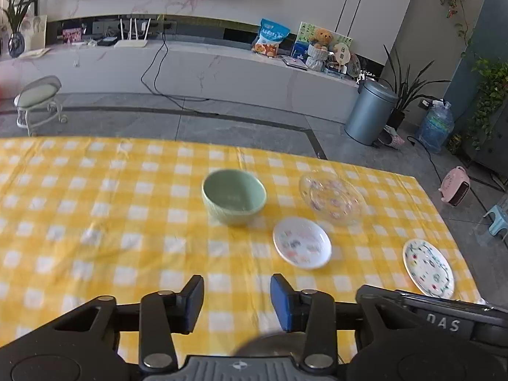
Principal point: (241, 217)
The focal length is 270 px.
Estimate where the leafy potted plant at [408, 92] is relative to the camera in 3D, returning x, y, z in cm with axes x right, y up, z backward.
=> 127.7, 93.1, -161.9
